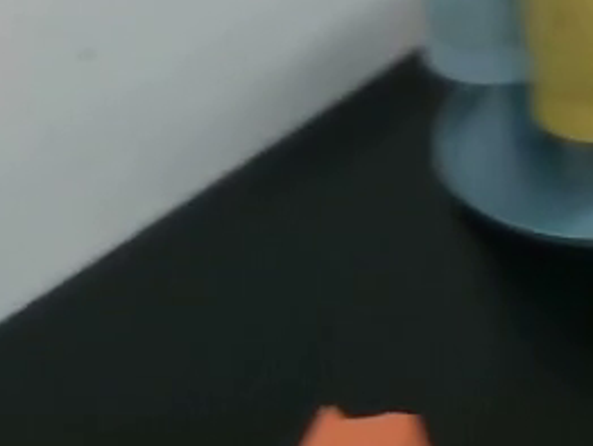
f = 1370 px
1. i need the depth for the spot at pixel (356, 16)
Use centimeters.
Roughly 76.2 cm.
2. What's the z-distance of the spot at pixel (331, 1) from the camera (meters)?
Roughly 0.747 m.
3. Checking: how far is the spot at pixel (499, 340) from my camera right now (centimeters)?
Roughly 59.4 cm.
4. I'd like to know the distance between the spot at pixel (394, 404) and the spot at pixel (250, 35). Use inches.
Roughly 9.3 in.
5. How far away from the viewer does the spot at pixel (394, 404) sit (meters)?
Roughly 0.578 m.
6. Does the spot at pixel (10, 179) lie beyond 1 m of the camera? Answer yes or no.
No.
